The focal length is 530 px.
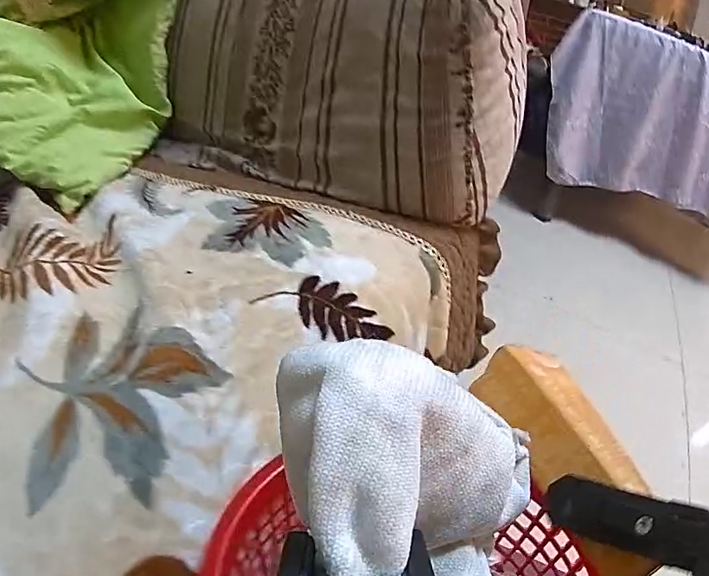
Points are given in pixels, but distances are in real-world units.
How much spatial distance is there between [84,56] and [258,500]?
0.70 m

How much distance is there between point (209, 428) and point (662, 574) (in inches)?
30.27

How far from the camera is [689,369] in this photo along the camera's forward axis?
1138 mm

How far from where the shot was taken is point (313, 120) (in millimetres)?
568

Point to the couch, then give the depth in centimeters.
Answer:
(30, 370), 30.5 centimeters

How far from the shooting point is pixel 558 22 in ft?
7.61

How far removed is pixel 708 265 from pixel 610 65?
87.6 centimetres

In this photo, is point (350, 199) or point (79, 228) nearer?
point (79, 228)

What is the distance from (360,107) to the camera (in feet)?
1.75

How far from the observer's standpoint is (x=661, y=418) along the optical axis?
97.1cm

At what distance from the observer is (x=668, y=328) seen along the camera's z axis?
129.1cm

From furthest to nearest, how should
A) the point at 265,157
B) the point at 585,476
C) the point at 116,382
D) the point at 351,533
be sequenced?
1. the point at 265,157
2. the point at 116,382
3. the point at 585,476
4. the point at 351,533

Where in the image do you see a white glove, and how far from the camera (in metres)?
(402, 474), 0.098 metres

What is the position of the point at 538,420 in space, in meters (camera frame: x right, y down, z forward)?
(0.067, 0.046, 0.182)

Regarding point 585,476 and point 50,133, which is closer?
point 585,476

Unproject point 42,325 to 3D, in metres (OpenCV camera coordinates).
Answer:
(-0.228, 0.017, 0.344)

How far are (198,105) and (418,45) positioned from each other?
1.036 ft

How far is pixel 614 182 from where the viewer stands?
5.233ft

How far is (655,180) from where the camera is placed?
4.993 feet
